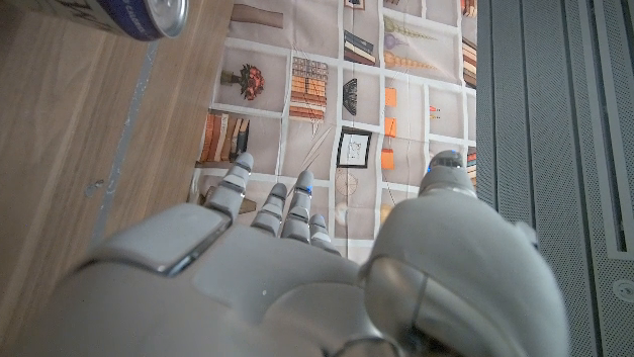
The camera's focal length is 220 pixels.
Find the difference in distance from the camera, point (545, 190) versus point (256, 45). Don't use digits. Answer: forty-six centimetres
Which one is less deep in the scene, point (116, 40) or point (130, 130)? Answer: point (116, 40)
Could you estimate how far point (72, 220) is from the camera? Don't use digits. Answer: twenty-four centimetres
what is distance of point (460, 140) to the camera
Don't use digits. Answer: seventy-five centimetres
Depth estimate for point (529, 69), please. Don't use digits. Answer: one hundred thirty centimetres
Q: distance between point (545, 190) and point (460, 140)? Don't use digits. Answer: seventy-seven centimetres
